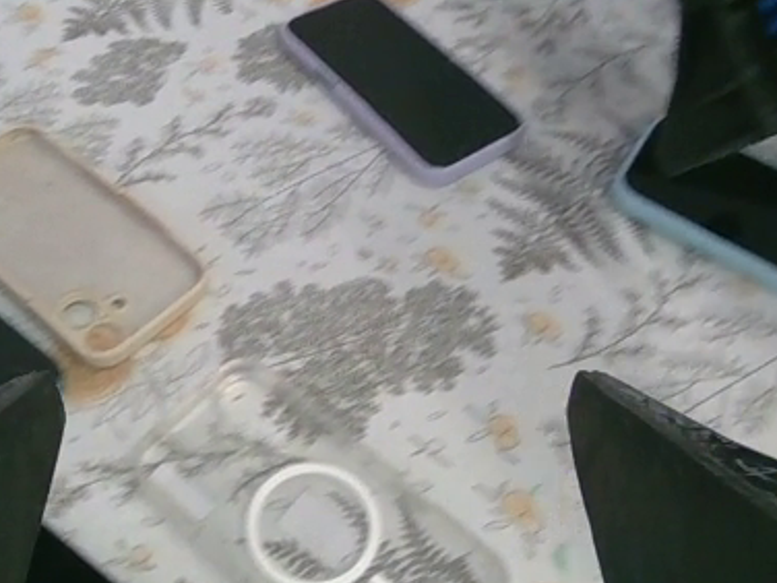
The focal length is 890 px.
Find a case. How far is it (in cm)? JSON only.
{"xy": [46, 224], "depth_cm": 44.5}
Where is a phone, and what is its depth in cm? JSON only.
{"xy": [412, 96], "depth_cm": 49.9}
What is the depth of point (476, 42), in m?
0.549
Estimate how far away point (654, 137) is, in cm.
48.7
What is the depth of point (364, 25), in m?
0.536
